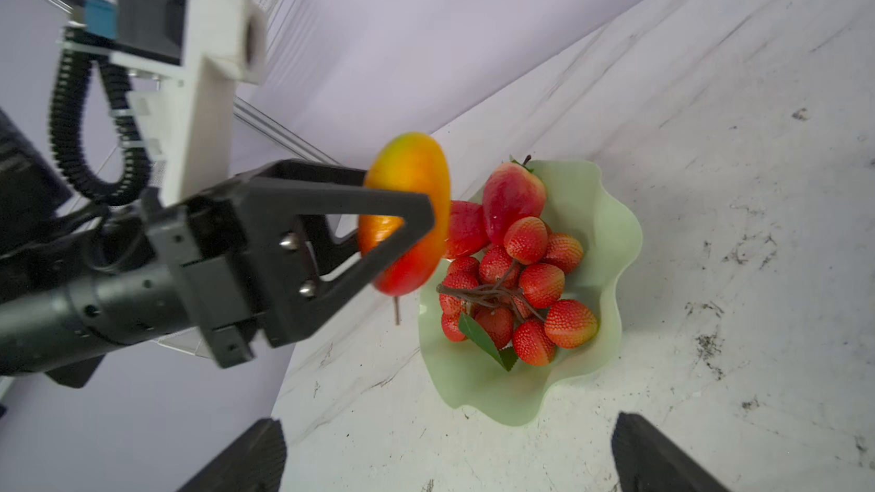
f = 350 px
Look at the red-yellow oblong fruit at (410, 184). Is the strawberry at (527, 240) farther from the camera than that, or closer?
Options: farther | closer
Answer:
farther
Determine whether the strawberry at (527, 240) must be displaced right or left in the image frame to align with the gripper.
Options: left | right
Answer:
left
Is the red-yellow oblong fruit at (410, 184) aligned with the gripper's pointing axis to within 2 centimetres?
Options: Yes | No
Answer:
No
